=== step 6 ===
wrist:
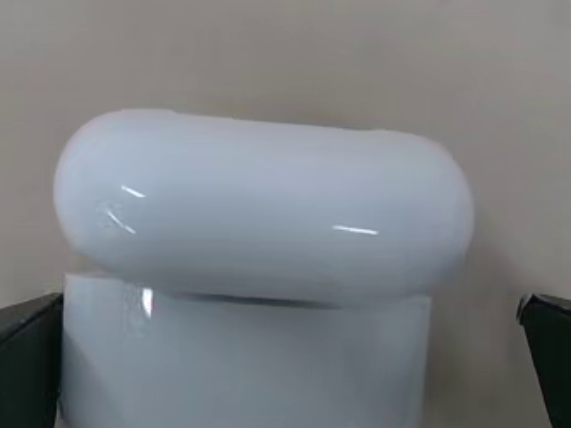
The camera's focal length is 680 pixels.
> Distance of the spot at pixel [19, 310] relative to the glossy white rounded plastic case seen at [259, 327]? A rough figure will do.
3 centimeters or so.
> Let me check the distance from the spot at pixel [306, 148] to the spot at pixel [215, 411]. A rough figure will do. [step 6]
Best guess: 3 centimeters.
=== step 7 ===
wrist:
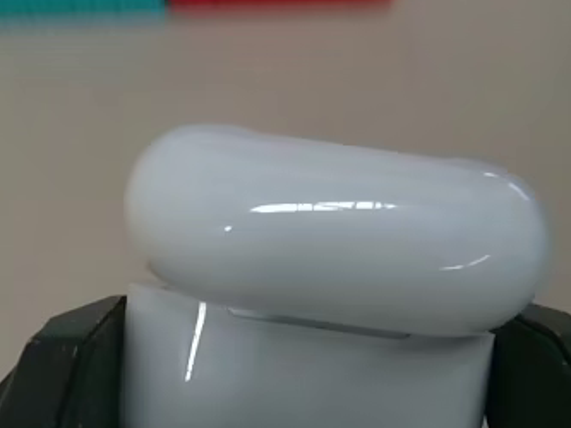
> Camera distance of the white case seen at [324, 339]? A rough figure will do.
Its depth is about 9 centimeters.
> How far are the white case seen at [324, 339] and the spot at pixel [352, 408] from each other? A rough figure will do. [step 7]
Estimated: 1 centimeter.
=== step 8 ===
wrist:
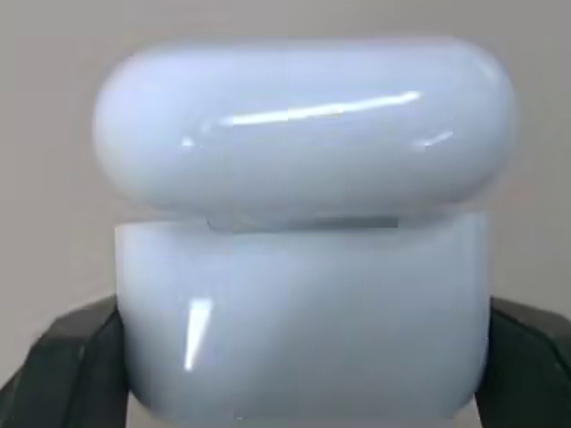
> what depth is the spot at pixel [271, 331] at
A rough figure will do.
Depth: 8 centimeters.
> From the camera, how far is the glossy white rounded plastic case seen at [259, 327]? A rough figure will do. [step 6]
Roughly 8 centimeters.
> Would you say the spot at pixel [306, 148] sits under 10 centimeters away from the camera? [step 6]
Yes.
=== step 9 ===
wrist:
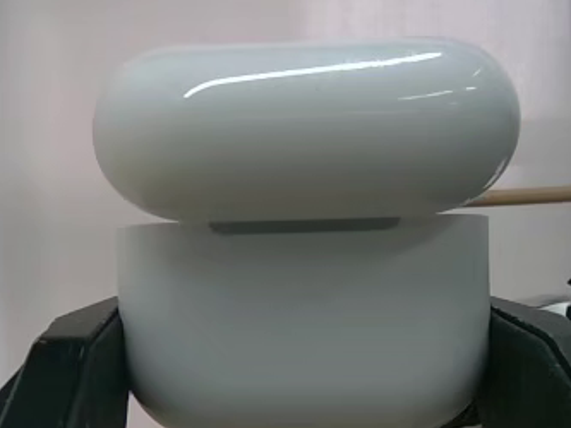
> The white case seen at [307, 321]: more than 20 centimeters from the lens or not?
No.
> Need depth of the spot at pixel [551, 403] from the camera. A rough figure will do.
Around 7 centimeters.
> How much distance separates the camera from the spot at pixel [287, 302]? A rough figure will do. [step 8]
It's 8 centimeters away.
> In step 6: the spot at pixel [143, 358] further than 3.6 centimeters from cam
Yes.
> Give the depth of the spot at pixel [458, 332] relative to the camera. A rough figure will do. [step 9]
Maybe 9 centimeters.
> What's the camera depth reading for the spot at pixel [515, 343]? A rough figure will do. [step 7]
Approximately 9 centimeters.
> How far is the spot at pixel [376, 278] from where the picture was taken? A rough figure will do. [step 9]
Close to 9 centimeters.
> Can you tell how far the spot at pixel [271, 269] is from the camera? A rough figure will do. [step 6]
About 8 centimeters.
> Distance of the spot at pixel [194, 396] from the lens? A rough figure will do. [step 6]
8 centimeters, roughly.
